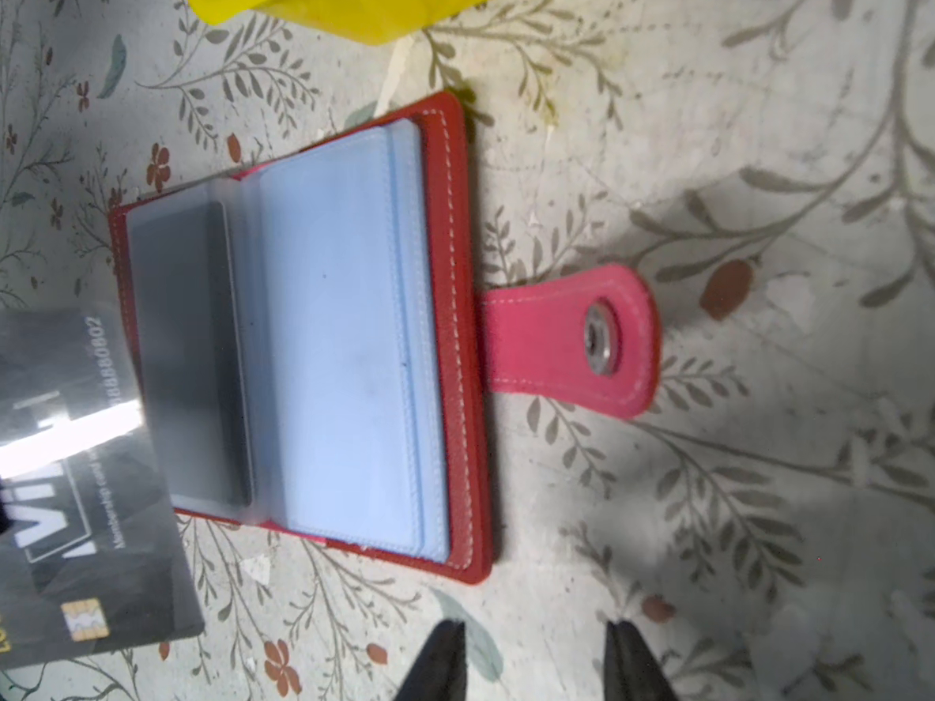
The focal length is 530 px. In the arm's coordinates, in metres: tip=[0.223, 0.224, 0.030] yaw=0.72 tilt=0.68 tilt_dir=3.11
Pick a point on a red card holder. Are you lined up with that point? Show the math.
Red card holder: at (344, 368)
Spot straight below the gripper: (593, 604)
Gap right in the picture ~ -0.063 m
Gap up in the picture ~ 0.046 m
Picture right, in the arm's axes = (cos(yaw), sin(yaw)) = (cos(0.72), sin(0.72)) = (0.752, 0.659)
Picture up, in the arm's axes = (-sin(yaw), cos(yaw)) = (-0.659, 0.752)
Move = gap right * picture right + gap up * picture up = -0.063 * (0.752, 0.659) + 0.046 * (-0.659, 0.752) = (-0.078, -0.007) m
Goal = tip + move = (0.223, 0.224) + (-0.078, -0.007) = (0.145, 0.217) m
Length of the move = sqrt((-0.078)**2 + (-0.007)**2) = 0.078 m
Lined up (within 0.02 m)? 0.078 >= 0.02, so no
